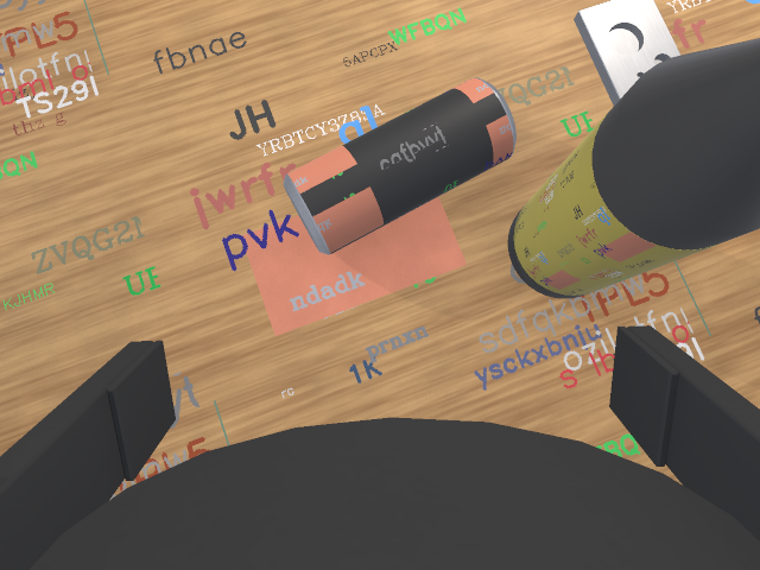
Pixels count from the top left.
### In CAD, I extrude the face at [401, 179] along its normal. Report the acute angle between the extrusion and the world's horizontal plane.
57 deg

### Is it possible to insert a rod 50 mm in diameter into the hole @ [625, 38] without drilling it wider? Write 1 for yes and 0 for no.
0

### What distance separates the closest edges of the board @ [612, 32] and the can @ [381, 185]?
87 mm

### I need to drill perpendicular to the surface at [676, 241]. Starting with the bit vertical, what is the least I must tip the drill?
90 deg

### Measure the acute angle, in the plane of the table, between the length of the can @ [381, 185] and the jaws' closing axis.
28 deg

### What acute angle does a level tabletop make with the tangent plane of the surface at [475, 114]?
5 deg

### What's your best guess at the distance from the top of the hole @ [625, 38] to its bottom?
6 mm

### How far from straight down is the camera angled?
10 deg

